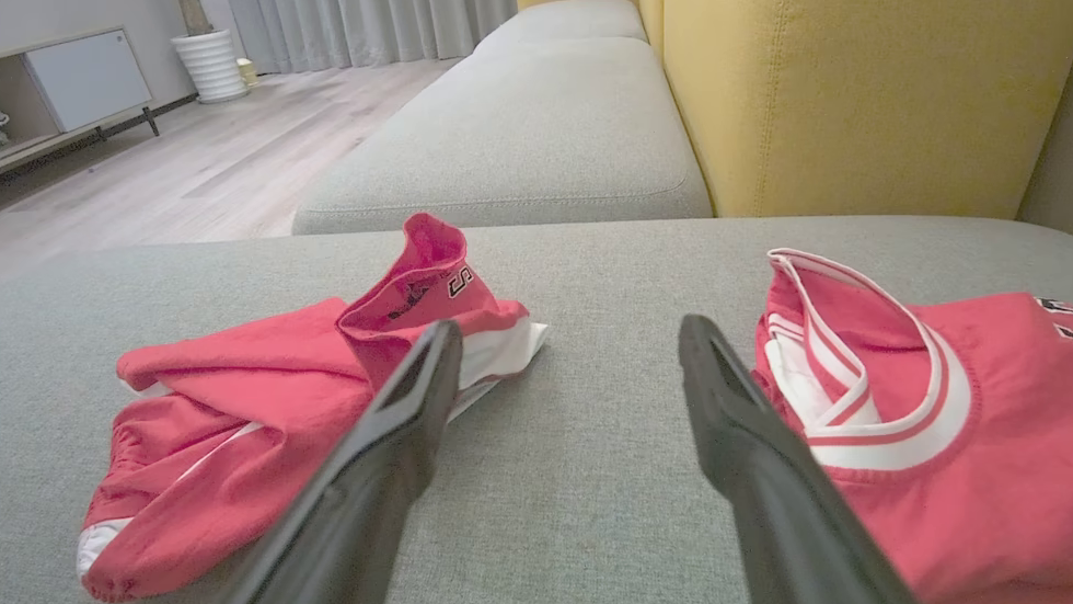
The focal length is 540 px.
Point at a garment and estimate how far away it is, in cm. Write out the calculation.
Pixel: (232, 401)
Edges: (86, 515), (467, 264)
Span in the image = √((467 − 86)² + (515 − 264)²) = 456 px
Physical span ≈ 20.2 cm
Depth = focal length × physical span ÷ span in the image = 540 × 20.2 ÷ 456 = 23.9 cm
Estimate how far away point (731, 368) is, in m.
0.093
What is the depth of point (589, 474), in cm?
25.7
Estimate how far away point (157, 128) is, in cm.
268.7
